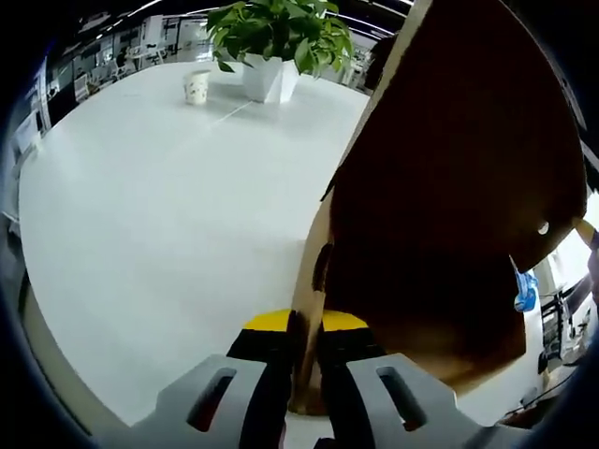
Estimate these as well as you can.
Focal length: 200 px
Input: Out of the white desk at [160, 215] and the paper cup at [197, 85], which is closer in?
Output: white desk
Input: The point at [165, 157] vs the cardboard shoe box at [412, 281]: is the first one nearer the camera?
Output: no
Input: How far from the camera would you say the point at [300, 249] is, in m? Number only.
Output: 0.206
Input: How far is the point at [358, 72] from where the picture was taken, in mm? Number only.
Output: 2259
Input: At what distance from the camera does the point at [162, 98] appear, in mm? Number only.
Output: 366
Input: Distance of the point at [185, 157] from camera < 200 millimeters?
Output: no
